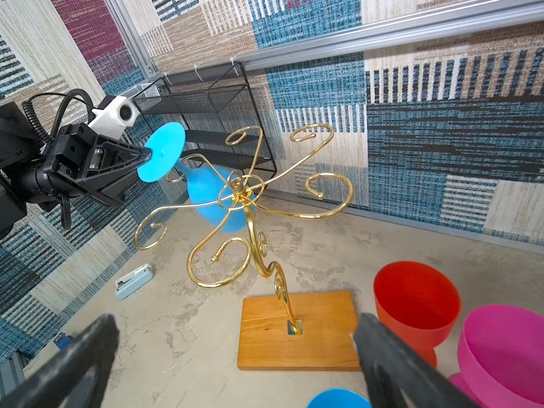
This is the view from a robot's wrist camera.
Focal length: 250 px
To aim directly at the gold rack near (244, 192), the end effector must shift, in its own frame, down.
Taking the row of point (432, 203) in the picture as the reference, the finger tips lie below it.
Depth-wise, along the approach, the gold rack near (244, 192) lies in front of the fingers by 20 centimetres.
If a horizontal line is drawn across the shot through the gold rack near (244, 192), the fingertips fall below it.
